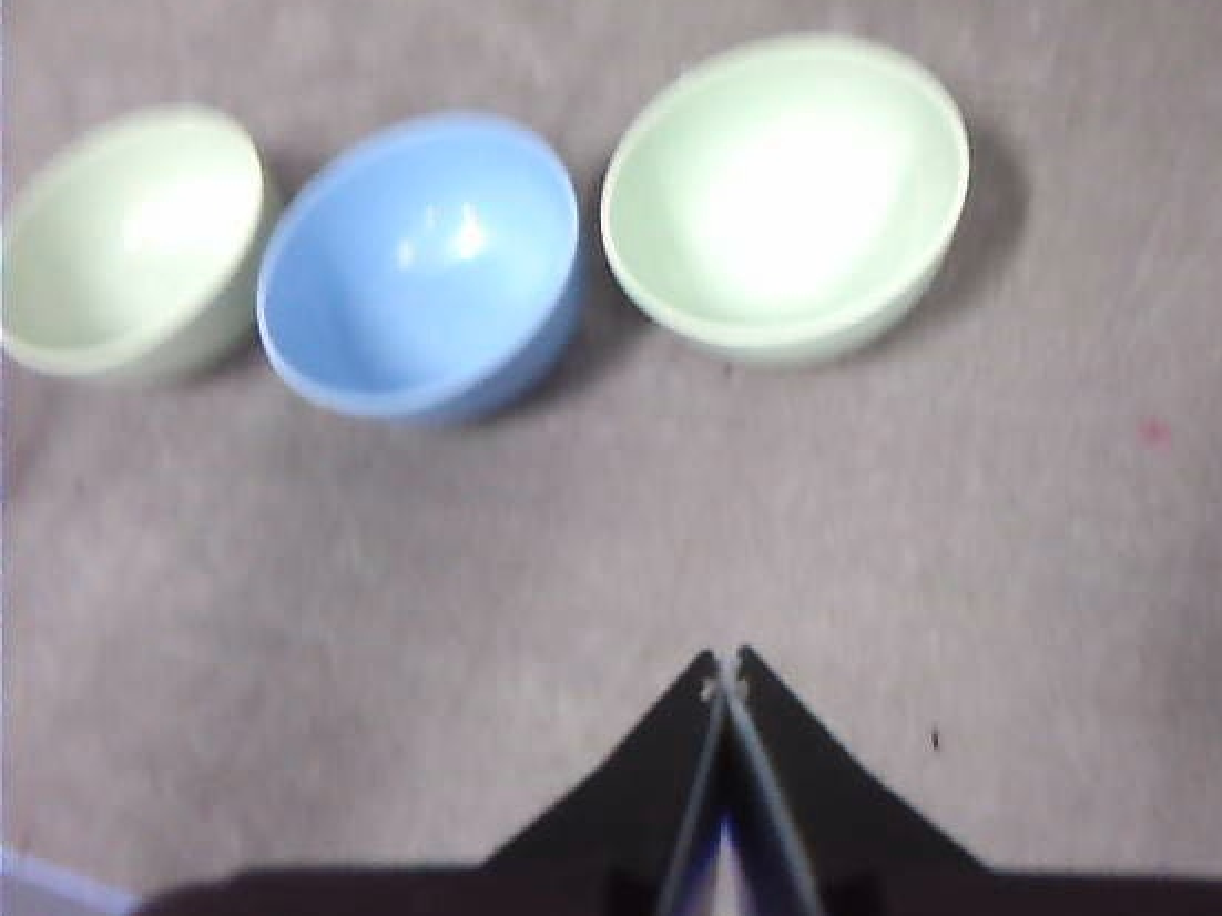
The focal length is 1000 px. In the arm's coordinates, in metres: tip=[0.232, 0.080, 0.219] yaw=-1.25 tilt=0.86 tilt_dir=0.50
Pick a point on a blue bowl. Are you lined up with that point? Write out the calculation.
Blue bowl: pixel (420, 265)
Where the gripper would land if lowered straight down: (853, 862)
Error right in the picture ≈ -0.177 m
Error up in the picture ≈ 0.251 m
Picture right, in the arm's axes = (cos(yaw), sin(yaw)) = (cos(-1.25), sin(-1.25)) = (0.315, -0.949)
Picture up, in the arm's axes = (-sin(yaw), cos(yaw)) = (0.949, 0.315)
Move = error right × picture right + error up × picture up = -0.177 × (0.315, -0.949) + 0.251 × (0.949, 0.315) = (0.182, 0.247) m
Goal = tip + move = (0.232, 0.080) + (0.182, 0.247) = (0.414, 0.327) m
Length of the move = √(0.182² + 0.247²) = 0.307 m
Lined up (within 0.02 m)? 0.307 ≥ 0.02, so no
